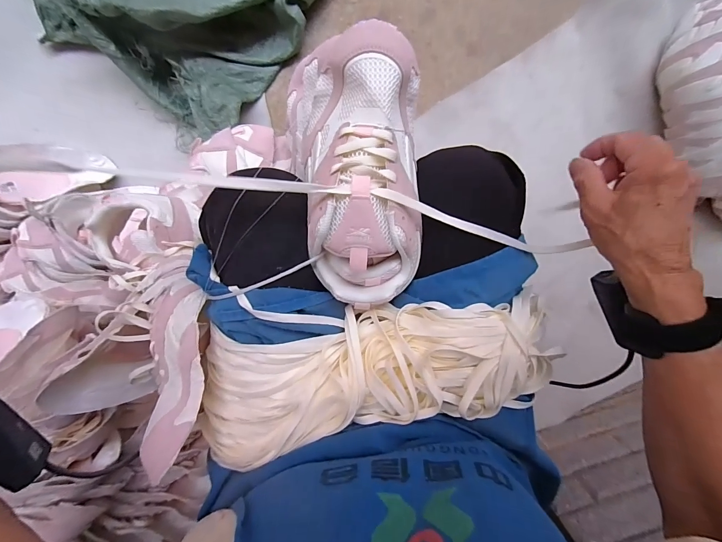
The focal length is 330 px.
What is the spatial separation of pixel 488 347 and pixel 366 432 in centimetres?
13.8

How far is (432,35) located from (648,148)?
627 millimetres

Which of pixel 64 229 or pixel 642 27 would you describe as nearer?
pixel 64 229

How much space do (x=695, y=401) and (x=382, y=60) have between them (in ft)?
1.125

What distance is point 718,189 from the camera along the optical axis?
25.15 inches

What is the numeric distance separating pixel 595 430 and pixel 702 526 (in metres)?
0.570

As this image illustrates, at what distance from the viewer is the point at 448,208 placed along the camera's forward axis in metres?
0.363

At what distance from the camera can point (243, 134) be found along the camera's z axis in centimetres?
53.8

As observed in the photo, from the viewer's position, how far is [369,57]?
10.64 inches

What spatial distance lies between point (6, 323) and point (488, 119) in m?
0.981

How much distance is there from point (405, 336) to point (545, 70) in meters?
0.705

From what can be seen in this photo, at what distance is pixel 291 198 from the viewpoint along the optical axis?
0.303 m

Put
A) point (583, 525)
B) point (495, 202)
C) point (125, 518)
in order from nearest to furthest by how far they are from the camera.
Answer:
point (495, 202) → point (583, 525) → point (125, 518)

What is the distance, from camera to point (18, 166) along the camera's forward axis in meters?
0.616

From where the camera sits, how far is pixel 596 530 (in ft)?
1.746

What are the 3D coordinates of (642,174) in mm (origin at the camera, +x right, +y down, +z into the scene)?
(205, -70, 243)

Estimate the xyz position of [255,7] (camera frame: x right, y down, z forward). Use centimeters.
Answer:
(-20.5, -51.3, 64.8)

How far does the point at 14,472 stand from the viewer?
22.8 centimetres

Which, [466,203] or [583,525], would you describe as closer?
[466,203]

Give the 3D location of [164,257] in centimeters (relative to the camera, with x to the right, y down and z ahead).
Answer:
(-27.6, -1.9, 46.7)

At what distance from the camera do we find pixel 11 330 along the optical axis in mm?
565

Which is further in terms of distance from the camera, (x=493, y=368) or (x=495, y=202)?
(x=495, y=202)

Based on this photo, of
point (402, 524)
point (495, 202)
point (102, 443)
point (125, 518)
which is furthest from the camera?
point (125, 518)
